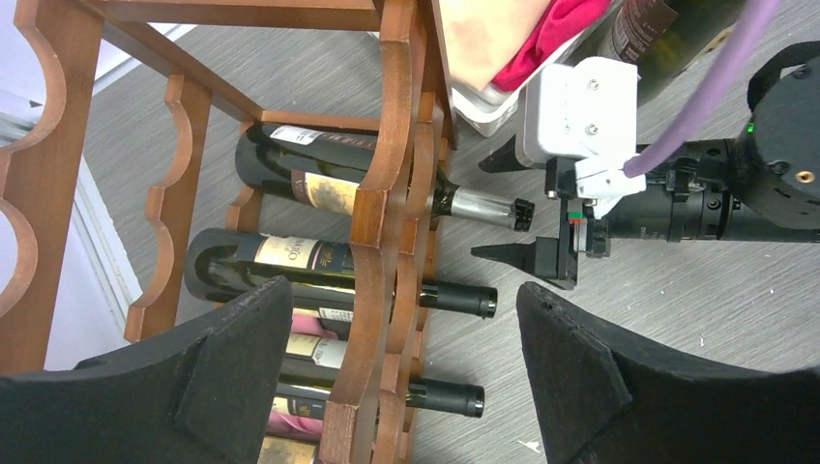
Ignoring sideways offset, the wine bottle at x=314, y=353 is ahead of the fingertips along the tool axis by 8.0 cm.
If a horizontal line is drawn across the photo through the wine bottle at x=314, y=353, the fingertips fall above it.
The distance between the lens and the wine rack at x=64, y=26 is 22.3 cm.
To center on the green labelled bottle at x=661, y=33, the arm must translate right.
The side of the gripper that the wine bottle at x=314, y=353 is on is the left.
